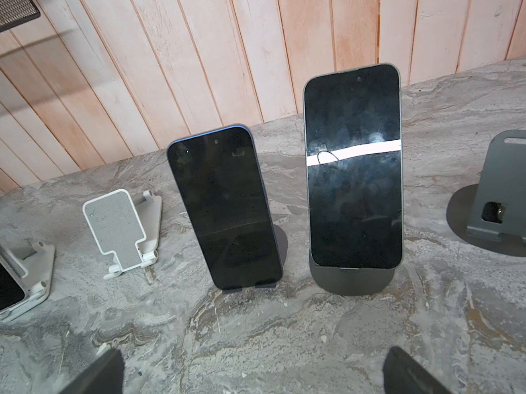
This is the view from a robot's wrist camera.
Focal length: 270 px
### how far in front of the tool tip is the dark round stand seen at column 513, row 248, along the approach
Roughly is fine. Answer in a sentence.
The approach-axis offset between the TCP and the dark round stand seen at column 513, row 248 is 14 centimeters.

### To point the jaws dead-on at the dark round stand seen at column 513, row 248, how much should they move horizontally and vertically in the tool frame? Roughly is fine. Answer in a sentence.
In gripper coordinates, pointing the fingers straight at the dark round stand seen at column 513, row 248 calls for a shift of 24 centimeters right and 5 centimeters down.

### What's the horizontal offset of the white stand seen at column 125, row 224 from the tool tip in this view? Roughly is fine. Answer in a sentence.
The left/right gap between the gripper fingers and the white stand seen at column 125, row 224 measures 16 centimeters left.

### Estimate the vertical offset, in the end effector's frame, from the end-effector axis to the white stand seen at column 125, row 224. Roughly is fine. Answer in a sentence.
The TCP, moving up or down in the gripper frame to center on the white stand seen at column 125, row 224, needs to go 9 centimeters down.

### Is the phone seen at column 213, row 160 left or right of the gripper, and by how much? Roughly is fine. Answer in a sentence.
The arm's lateral step to align the jaws with the phone seen at column 213, row 160 is 3 centimeters left.

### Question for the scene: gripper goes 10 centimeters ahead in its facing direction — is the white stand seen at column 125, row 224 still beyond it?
yep

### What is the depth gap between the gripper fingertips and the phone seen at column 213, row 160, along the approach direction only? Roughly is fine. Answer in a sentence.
The forward distance from the fingertips along the approach axis to the phone seen at column 213, row 160 is 15 centimeters.

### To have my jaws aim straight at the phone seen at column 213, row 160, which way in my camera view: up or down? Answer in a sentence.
Per the wrist feed, pointing the jaws at the phone seen at column 213, row 160 needs a move up.

